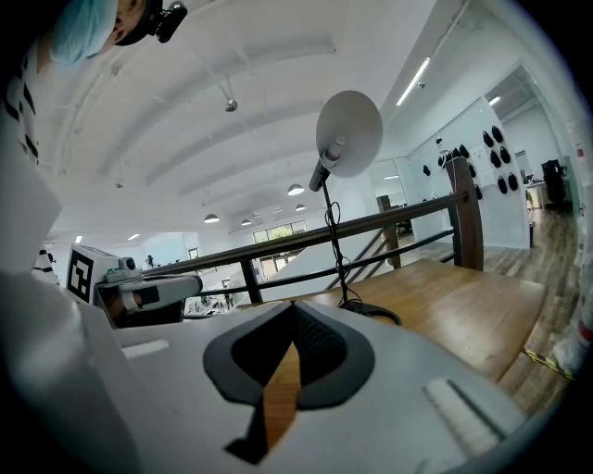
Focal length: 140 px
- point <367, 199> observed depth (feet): 10.6
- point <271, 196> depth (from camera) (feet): 20.1
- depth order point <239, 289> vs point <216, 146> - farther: point <216, 146>
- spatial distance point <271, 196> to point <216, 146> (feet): 10.7
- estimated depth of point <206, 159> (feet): 11.5
